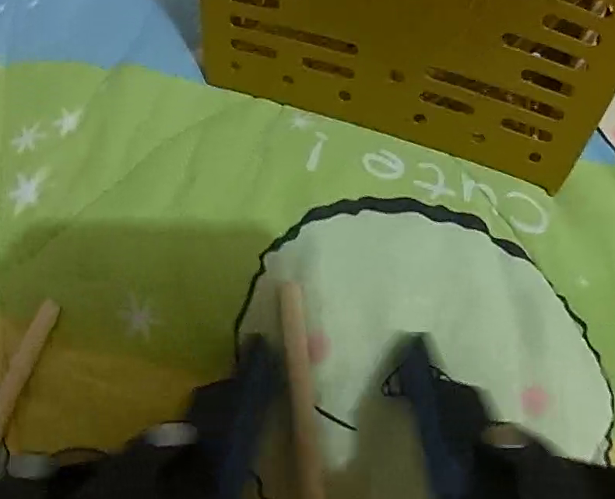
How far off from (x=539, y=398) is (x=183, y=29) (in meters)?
0.208

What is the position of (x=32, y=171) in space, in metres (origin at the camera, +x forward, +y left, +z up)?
(0.155, 0.102, 0.027)

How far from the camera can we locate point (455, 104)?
156mm

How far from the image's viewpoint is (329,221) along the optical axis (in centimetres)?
14.6

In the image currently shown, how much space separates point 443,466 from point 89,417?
0.088 meters

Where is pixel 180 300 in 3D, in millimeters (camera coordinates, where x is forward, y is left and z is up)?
(131, 36, -14)

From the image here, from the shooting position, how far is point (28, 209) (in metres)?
0.147

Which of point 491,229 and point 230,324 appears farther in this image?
point 491,229

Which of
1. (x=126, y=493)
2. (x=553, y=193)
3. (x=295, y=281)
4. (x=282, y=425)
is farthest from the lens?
(x=553, y=193)

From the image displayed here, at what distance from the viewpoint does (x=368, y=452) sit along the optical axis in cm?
11.1

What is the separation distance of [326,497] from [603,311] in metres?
0.103

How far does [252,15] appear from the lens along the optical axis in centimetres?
15.5

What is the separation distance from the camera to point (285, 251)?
14.0cm

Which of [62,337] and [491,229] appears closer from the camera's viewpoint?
[62,337]

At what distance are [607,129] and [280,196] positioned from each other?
0.151 meters

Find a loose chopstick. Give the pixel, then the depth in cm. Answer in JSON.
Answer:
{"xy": [307, 449], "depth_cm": 11.1}

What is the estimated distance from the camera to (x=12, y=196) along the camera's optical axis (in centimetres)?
14.9

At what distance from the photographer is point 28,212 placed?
146 mm
